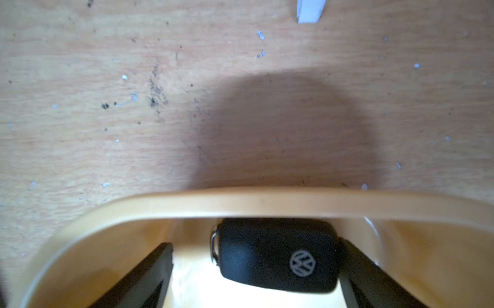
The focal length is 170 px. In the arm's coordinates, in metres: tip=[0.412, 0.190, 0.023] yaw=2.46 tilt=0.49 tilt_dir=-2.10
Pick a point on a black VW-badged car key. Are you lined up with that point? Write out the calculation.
Black VW-badged car key: pixel (278, 256)
Spot straight below the gripper: (251, 250)
Offset right in the picture ≈ 0.015 m
Offset up in the picture ≈ 0.003 m
Picture right, in the arm's axes = (cos(yaw), sin(yaw)) = (cos(2.46), sin(2.46)) = (-0.777, 0.630)
Picture up, in the arm's axes = (-sin(yaw), cos(yaw)) = (-0.630, -0.777)
Move = offset right · picture right + offset up · picture up = 0.015 · (-0.777, 0.630) + 0.003 · (-0.630, -0.777) = (-0.014, 0.007) m
Goal = tip + move = (0.412, 0.190) + (-0.014, 0.007) = (0.398, 0.197) m
Length of the move = √((-0.014)² + 0.007²) = 0.016 m
Lined up (within 0.02 m)? 0.016 < 0.02, so yes
